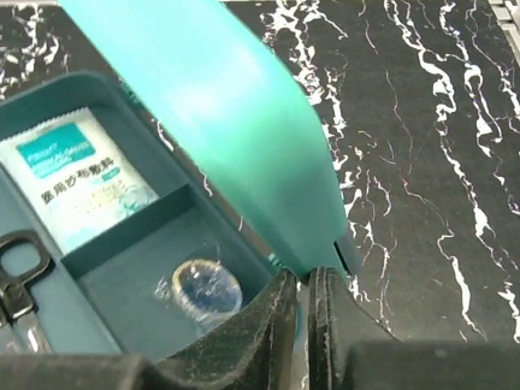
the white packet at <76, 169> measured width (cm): 5.9
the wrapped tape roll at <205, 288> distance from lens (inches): 9.5
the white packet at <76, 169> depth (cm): 27.3
